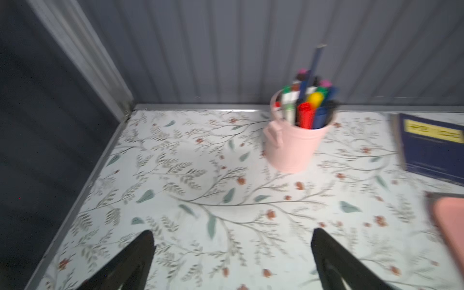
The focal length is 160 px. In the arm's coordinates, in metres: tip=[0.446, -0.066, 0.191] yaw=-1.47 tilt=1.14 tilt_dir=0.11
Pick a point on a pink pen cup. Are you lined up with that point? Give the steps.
Pink pen cup: at (292, 148)
Going straight down, the gripper lands at: (234, 263)
Gap right in the picture ≈ 0.093 m
Gap up in the picture ≈ 0.132 m
Picture right, in the arm's axes = (cos(yaw), sin(yaw)) = (cos(-1.47), sin(-1.47)) = (0.101, -0.995)
Picture up, in the arm's axes = (-sin(yaw), cos(yaw)) = (0.995, 0.101)
Move = gap right × picture right + gap up × picture up = 0.093 × (0.101, -0.995) + 0.132 × (0.995, 0.101) = (0.141, -0.079) m
New position = tip + move = (0.446, -0.066) + (0.141, -0.079) = (0.587, -0.145) m
Distance to move = √(0.141² + (-0.079)²) = 0.162 m
Lined up (within 0.02 m)? 0.162 ≥ 0.02, so no
